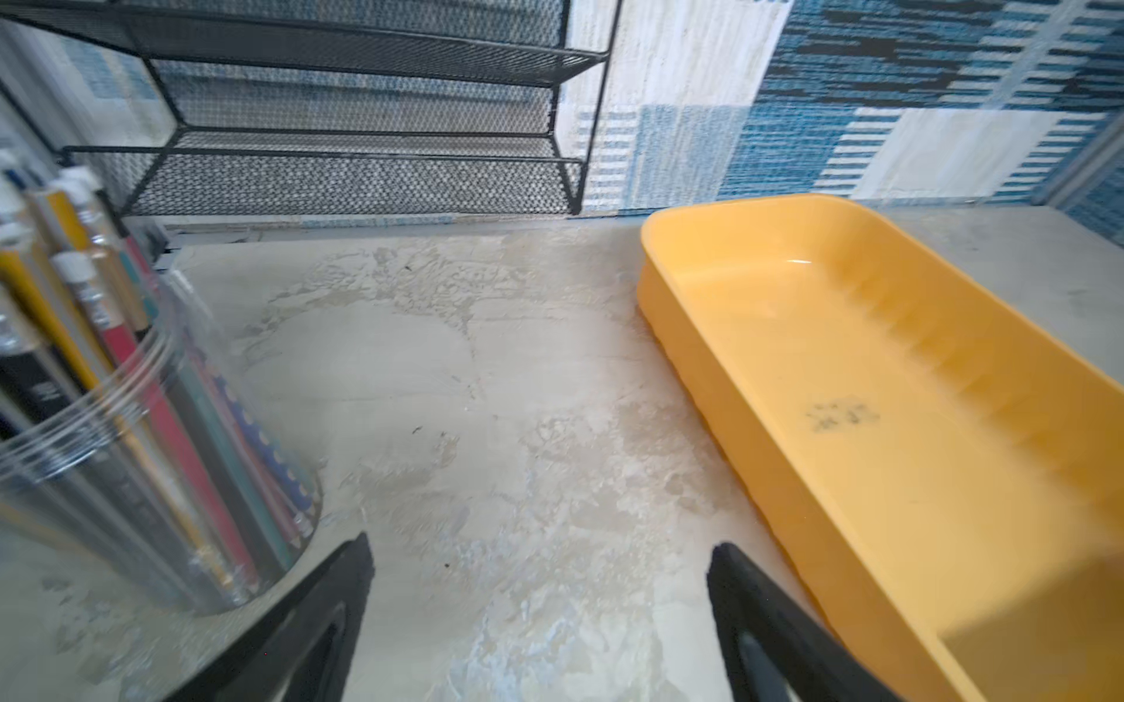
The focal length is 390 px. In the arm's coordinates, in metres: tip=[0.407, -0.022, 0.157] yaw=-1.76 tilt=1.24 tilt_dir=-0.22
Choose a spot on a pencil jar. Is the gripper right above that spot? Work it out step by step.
Pencil jar: pixel (122, 426)
Going straight down, the gripper lands at: (529, 655)
Gap right in the image ≈ -0.128 m
Gap up in the image ≈ 0.037 m
Image right, in the arm's axes = (cos(yaw), sin(yaw)) = (cos(-1.76), sin(-1.76)) = (-0.188, -0.982)
Image up, in the arm's axes = (-sin(yaw), cos(yaw)) = (0.982, -0.188)
Move = gap right * image right + gap up * image up = -0.128 * (-0.188, -0.982) + 0.037 * (0.982, -0.188) = (0.060, 0.119) m
New position = tip + move = (0.407, -0.022) + (0.060, 0.119) = (0.467, 0.097) m
Distance to move = sqrt(0.060^2 + 0.119^2) = 0.133 m
Lined up (within 0.02 m)? 0.133 >= 0.02, so no
